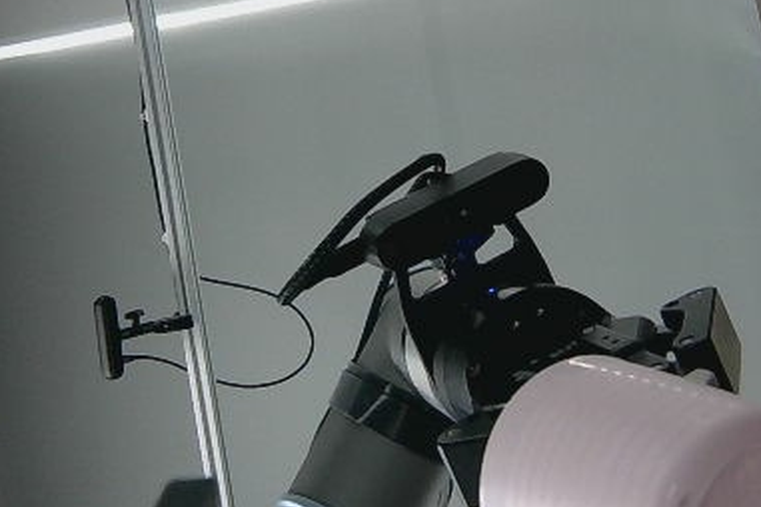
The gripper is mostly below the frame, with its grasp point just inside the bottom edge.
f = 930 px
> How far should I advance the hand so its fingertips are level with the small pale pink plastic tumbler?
7 cm
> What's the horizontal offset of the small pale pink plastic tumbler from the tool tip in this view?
4 cm right
